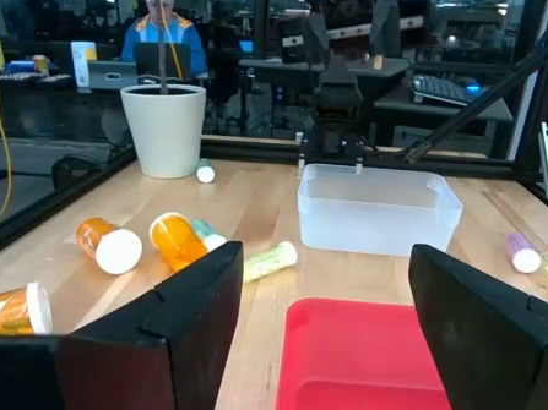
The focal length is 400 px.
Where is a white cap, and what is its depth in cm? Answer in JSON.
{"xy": [119, 250], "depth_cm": 40.0}
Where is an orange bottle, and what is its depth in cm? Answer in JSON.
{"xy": [175, 240], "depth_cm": 41.6}
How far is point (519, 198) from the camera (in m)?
0.67
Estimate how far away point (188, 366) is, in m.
0.07
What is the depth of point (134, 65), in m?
1.81
